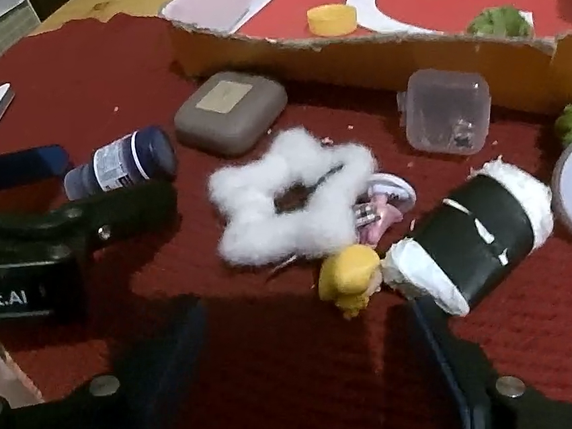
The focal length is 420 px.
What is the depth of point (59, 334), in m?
0.153
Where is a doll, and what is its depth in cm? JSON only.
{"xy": [350, 276], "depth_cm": 12.6}
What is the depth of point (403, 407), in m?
0.110
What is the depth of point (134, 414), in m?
0.065
